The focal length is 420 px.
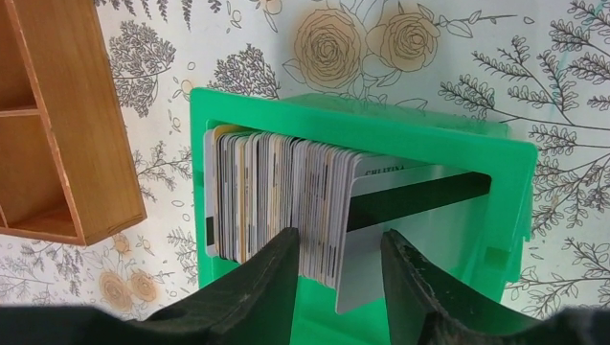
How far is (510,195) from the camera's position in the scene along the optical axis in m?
0.113

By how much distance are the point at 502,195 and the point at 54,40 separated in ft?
0.861

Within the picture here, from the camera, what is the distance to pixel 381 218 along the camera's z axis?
0.469 feet

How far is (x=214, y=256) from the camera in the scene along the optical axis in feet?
0.565

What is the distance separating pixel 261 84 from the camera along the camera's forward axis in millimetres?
234

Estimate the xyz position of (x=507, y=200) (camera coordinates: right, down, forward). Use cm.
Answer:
(5.8, 0.8, 11.5)

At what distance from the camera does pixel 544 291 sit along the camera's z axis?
0.615ft

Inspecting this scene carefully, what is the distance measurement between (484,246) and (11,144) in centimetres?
33.6

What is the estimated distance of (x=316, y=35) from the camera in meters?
0.210

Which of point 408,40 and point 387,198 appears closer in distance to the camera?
point 387,198

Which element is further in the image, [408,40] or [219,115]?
[408,40]

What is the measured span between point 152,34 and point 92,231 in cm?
13.1

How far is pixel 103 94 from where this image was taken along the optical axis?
286 millimetres

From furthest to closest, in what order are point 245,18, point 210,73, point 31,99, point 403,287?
point 31,99
point 210,73
point 245,18
point 403,287

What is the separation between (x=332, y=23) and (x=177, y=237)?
0.189m

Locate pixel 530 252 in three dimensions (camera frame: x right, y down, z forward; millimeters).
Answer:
(107, 38, 186)

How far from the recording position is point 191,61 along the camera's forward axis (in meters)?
0.254

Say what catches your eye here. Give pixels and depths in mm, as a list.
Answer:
- green bin (507, 192): 114 mm
- outermost grey card (414, 219): 153 mm
- credit cards (278, 192): 149 mm
